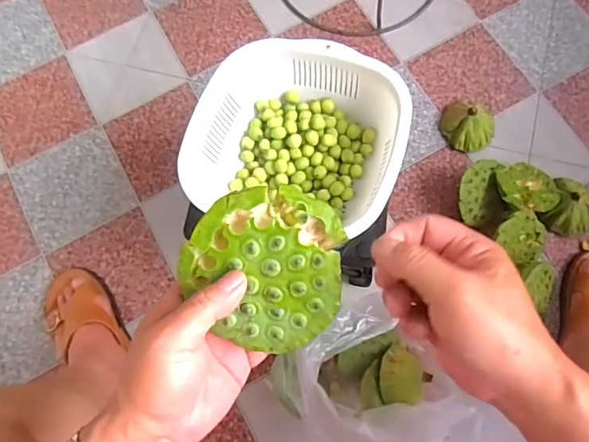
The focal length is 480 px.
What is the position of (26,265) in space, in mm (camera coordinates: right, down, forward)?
(-469, 79, 873)

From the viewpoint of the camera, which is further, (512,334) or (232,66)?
(232,66)

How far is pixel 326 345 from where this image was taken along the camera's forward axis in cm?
47.0

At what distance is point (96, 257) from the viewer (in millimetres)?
875

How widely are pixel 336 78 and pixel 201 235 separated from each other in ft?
1.35

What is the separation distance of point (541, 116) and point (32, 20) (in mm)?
1032

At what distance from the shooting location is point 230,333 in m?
0.33

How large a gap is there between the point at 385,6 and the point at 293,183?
0.52 m

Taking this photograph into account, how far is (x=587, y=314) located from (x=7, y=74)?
3.731 ft

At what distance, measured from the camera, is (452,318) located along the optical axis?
0.890 ft

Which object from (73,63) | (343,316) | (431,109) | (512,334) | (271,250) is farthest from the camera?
(73,63)

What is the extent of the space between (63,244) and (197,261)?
0.66m

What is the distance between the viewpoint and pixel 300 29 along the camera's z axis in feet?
3.20

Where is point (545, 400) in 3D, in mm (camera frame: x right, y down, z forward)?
(138, 99, 255)

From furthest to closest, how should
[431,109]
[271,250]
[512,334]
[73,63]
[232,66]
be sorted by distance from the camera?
[73,63] > [431,109] > [232,66] > [271,250] > [512,334]

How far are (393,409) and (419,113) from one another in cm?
52.9

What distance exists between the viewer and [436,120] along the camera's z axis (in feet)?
2.88

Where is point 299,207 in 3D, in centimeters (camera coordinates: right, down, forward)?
(0.4, -0.9, 32.2)

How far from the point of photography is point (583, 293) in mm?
732

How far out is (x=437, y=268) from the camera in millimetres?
277

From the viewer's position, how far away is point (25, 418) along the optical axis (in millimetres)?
432

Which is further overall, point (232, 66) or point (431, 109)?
point (431, 109)

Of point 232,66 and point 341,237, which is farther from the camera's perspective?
point 232,66
